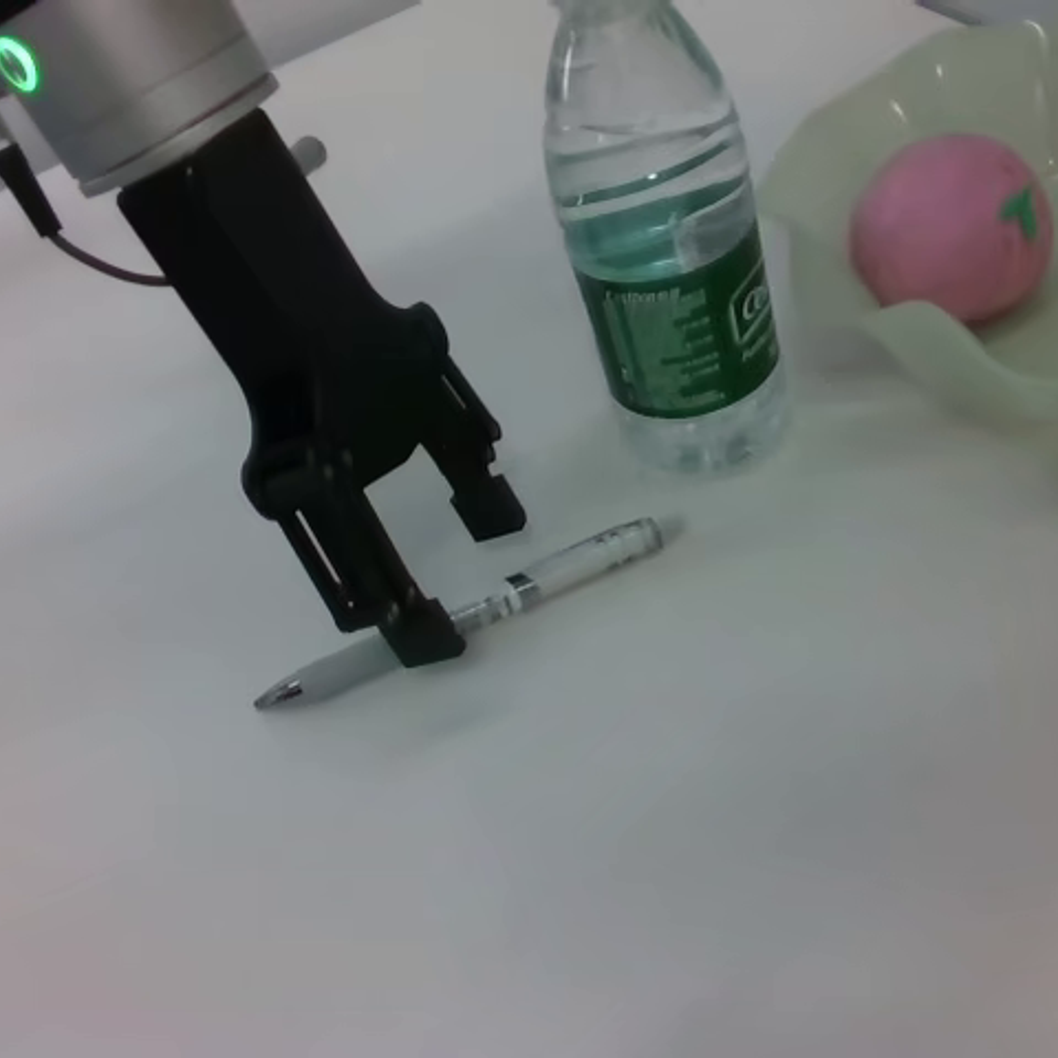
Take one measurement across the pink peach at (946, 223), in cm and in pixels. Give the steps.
Physical span: about 6.7 cm
Endpoints: (857, 205), (1053, 245)
Span in the image = sqrt((1053 - 857)^2 + (245 - 205)^2) = 200 px
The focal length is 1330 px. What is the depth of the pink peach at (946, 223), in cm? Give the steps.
Depth = focal length * physical span / span in the image = 1330 * 6.7 / 200 = 44.6 cm
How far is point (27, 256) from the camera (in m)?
0.71
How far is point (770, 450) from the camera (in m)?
0.46
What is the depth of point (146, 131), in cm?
32.9
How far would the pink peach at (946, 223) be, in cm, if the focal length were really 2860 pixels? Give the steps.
Depth = focal length * physical span / span in the image = 2860 * 6.7 / 200 = 95.8 cm
